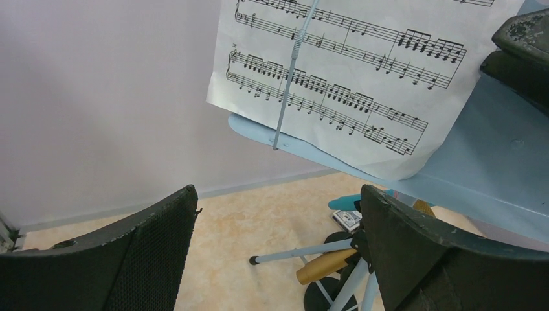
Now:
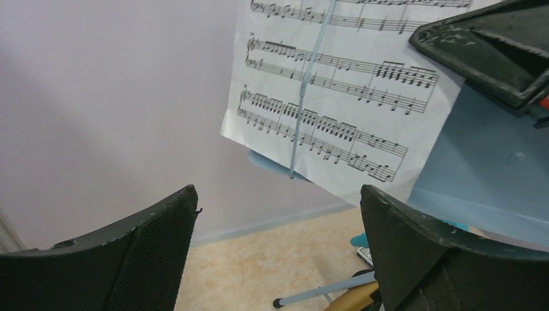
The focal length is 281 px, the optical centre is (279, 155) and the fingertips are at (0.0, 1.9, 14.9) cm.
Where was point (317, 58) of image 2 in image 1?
[324, 17]
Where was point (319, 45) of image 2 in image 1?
[327, 3]
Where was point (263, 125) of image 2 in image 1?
[261, 91]
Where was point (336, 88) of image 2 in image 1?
[350, 54]
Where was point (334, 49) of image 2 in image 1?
[346, 7]
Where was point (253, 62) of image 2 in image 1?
[244, 17]
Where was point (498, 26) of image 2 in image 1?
out of view
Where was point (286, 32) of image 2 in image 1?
out of view
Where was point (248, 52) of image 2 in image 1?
[238, 4]
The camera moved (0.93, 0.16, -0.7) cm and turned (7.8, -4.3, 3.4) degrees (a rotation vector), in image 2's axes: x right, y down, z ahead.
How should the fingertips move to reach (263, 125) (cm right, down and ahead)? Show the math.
Same point in image 1: (261, 91)
Lens distortion: too large to triangulate
Depth ≈ 28.6 cm
Right of the camera = (x - centre x) * depth / focal length = (263 - 279) * 28.6 / 281 = -1.6 cm
Down from the camera = (y - centre y) * depth / focal length = (125 - 155) * 28.6 / 281 = -3.1 cm
Offset = (right, down, depth) - fingertips = (-1.6, -3.1, 28.6) - (0.0, 1.9, 14.9) = (-1.6, -5.0, 13.7) cm
Between the fingers? no
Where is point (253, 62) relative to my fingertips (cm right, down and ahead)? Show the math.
Same point in image 1: (244, 17)
Lens distortion: small
Corrected for the turn = (244, 17) rotated by (-7.8, 4.3, -3.4) degrees = (260, 64)
Disparity in x = 260 - 253 = 7 px, too small to triangulate
Depth ≈ 28.0 cm
Right of the camera = (x - centre x) * depth / focal length = (253 - 279) * 28.0 / 281 = -2.6 cm
Down from the camera = (y - centre y) * depth / focal length = (62 - 155) * 28.0 / 281 = -9.3 cm
Offset = (right, down, depth) - fingertips = (-2.6, -9.3, 28.0) - (0.0, 1.9, 14.9) = (-2.6, -11.2, 13.1) cm
Between the fingers? no
